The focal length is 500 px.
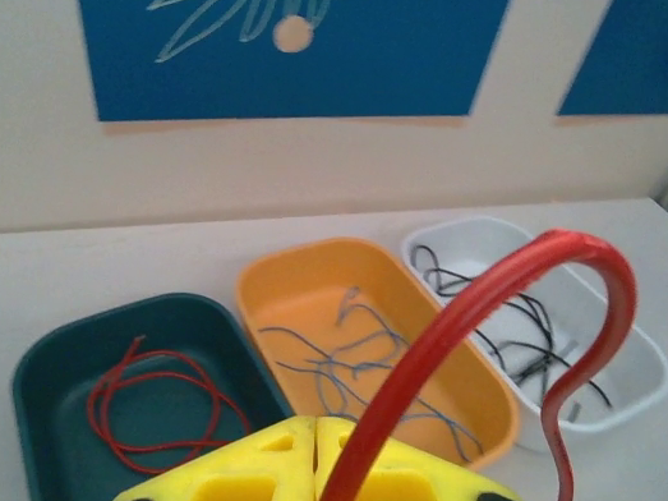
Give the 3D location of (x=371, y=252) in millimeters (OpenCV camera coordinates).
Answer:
(36, 2, 501)

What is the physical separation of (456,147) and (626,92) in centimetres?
23.4

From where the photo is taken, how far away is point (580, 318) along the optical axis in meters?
0.513

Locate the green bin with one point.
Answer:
(22, 378)

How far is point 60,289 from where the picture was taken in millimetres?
478

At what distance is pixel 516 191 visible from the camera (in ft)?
2.371

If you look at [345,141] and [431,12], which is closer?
[431,12]

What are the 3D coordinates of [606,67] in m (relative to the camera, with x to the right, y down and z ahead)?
(0.328, -0.221, 0.620)

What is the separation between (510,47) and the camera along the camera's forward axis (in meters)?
0.564

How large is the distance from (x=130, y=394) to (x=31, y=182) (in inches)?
10.01

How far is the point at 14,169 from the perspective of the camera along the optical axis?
0.484 meters

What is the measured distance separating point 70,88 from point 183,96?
0.334 ft

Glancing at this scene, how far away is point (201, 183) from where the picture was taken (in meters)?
0.561

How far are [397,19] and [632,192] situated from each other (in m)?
0.520

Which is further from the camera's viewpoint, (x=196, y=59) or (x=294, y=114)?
(x=294, y=114)

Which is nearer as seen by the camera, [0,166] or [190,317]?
[190,317]

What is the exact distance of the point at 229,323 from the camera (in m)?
0.401

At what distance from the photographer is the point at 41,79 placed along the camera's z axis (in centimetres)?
43.8
